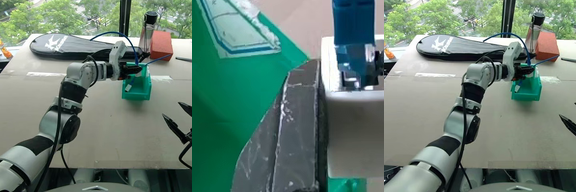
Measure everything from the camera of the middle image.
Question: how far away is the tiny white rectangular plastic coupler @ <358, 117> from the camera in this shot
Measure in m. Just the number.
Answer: 0.088

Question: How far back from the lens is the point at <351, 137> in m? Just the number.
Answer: 0.094

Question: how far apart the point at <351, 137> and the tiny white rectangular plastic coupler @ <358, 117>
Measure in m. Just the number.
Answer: 0.008

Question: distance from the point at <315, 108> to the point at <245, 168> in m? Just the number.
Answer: 0.017

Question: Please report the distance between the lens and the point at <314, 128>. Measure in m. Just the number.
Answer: 0.069

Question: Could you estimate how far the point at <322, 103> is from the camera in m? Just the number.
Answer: 0.080

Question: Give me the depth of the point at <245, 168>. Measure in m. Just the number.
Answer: 0.066

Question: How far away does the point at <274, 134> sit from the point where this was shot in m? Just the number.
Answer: 0.070

